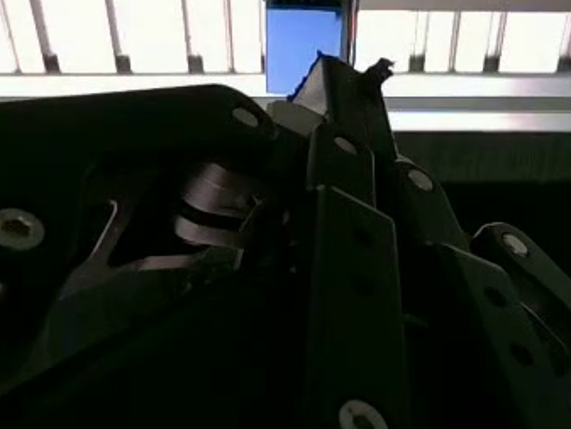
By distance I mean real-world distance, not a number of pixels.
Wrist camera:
How far apart, point to point, are the point at column 102, row 4 and the point at column 202, row 14?
=> Around 2.1 inches
Range to the point at column 244, row 43?
=> Around 13.8 inches
Give me the range from the camera to the point at column 102, row 4.
=> Around 13.4 inches
Is the distance from the camera to the point at column 78, row 368 greater than the distance to the point at column 202, row 14?
=> No
Work out how far the point at column 476, row 321 is from the camera's viewpoint.
=> Around 3.4 inches
What's the range from the camera to the point at column 180, row 192?
=> Around 4.2 inches
How far does the point at column 390, row 421 lie from the point of view of this shot?
=> Around 2.7 inches
Checking: how far is the point at column 180, row 192 from the point at column 244, row 43?
=> Around 10.1 inches
